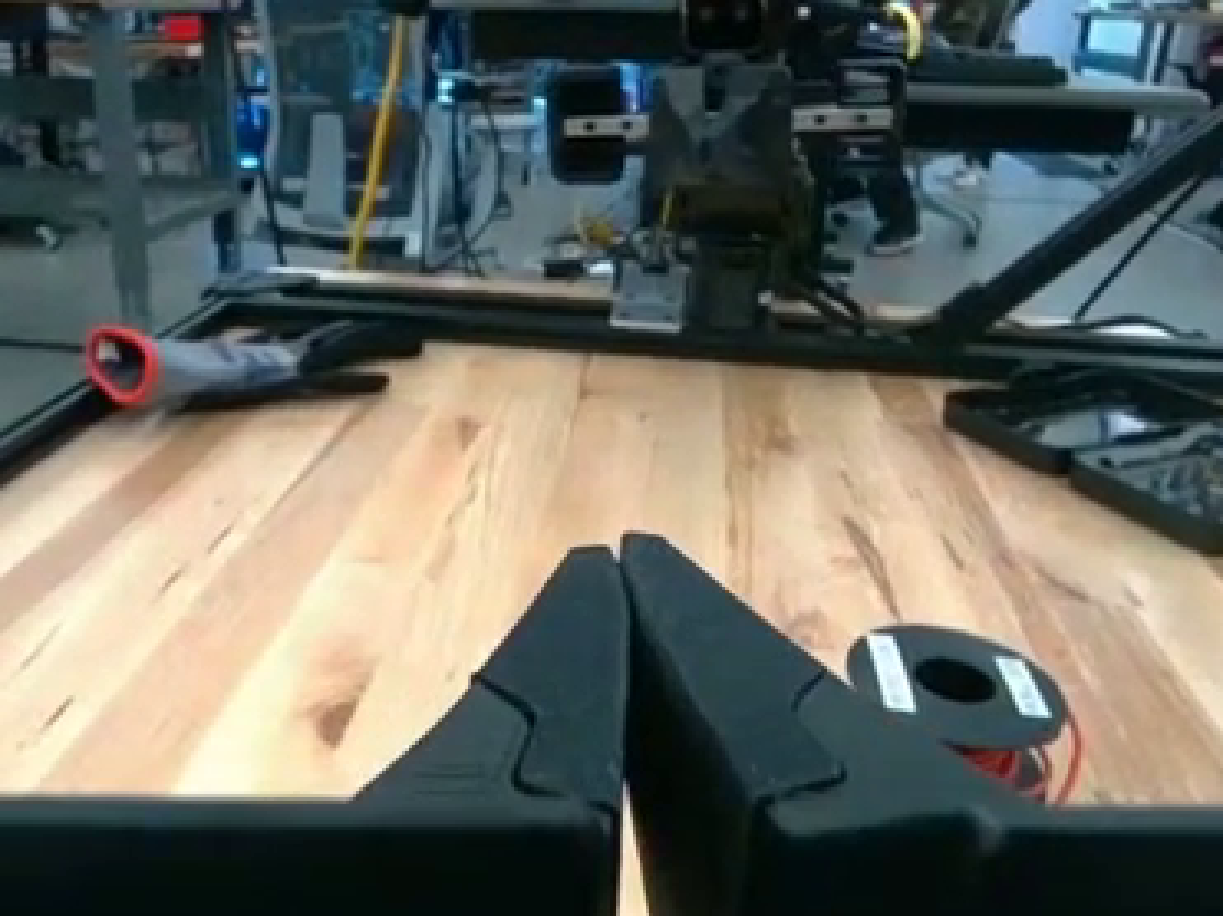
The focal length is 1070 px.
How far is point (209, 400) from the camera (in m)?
0.659
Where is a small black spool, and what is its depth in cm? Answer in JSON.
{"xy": [970, 693], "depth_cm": 35.5}
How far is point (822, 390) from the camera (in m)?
0.718
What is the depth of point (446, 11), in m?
1.143
